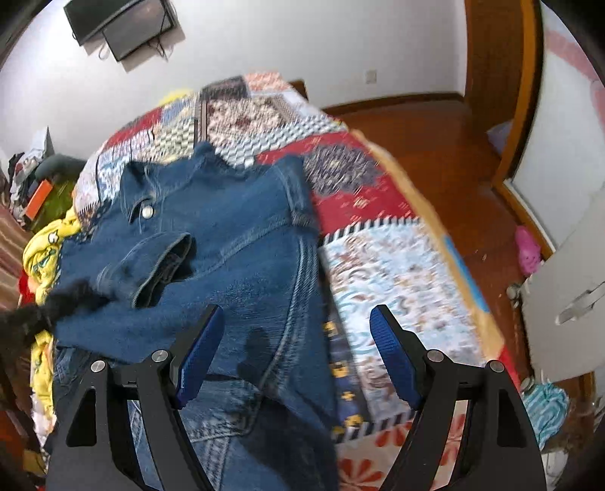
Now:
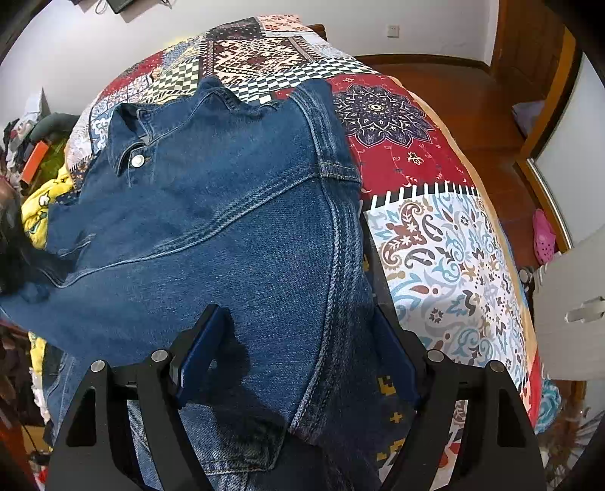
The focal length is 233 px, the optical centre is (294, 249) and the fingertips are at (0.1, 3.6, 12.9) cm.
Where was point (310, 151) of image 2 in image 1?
[286, 207]
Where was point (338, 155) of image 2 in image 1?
[305, 209]
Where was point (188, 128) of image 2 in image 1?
[188, 187]
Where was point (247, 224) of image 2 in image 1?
[235, 260]
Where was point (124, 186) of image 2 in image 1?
[136, 232]
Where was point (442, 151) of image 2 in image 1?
[388, 193]
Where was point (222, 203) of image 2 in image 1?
[216, 245]
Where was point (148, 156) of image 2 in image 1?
[156, 208]
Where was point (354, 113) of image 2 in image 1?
[317, 169]
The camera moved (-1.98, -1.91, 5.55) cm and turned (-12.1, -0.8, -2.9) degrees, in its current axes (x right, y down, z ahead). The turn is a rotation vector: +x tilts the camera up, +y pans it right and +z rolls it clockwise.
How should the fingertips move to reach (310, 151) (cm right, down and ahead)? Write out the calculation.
Match in image 1: (286, 207)
Lens distortion: too large to triangulate
Estimated depth ≈ 13.4 cm
Right of the camera ≈ 1.0 cm
Down from the camera ≈ -6.1 cm
Offset = (right, down, depth) - fingertips = (1.0, -6.1, 13.4) - (0.1, 3.6, 12.9) = (0.9, -9.7, 0.5) cm
Would closing now pinch that exact spot? no
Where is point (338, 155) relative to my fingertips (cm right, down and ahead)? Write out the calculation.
Match in image 1: (305, 209)
Lens distortion: too large to triangulate
Estimated depth ≈ 13.4 cm
Right of the camera ≈ 2.7 cm
Down from the camera ≈ -5.9 cm
Offset = (right, down, depth) - fingertips = (2.7, -5.9, 13.4) - (0.1, 3.6, 12.9) = (2.6, -9.5, 0.5) cm
Would closing now pinch that exact spot? no
